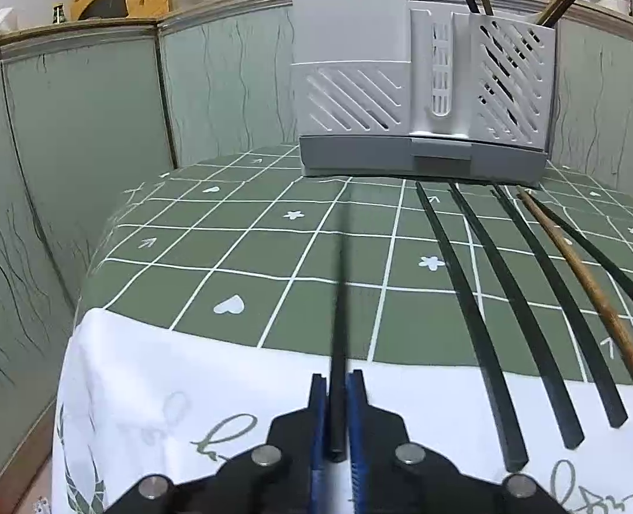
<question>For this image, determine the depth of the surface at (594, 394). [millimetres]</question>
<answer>I'd say 105 millimetres.</answer>
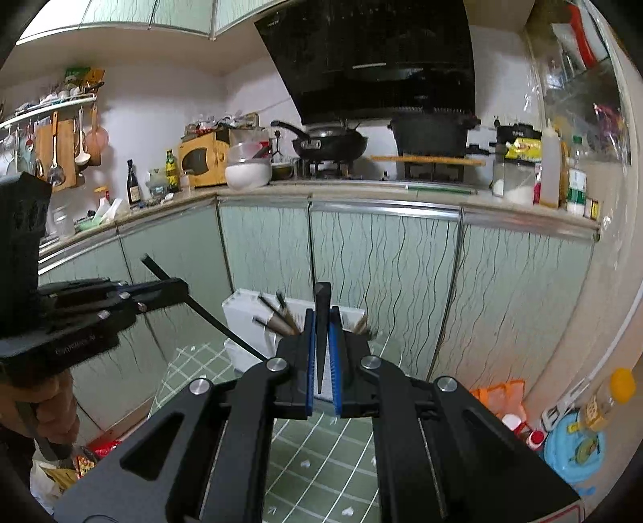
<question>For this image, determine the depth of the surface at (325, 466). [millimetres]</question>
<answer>I'd say 284 millimetres.</answer>
